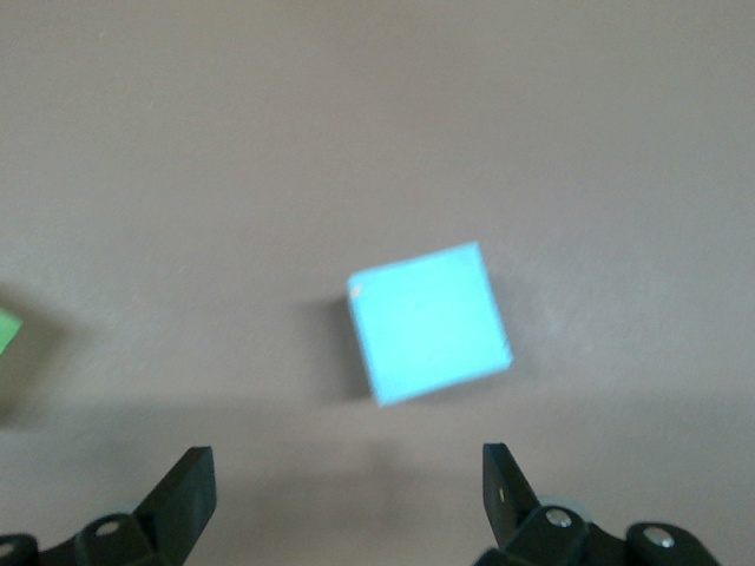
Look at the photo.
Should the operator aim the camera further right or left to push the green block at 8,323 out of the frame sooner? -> right
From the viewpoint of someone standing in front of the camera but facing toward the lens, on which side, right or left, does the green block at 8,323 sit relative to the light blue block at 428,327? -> right
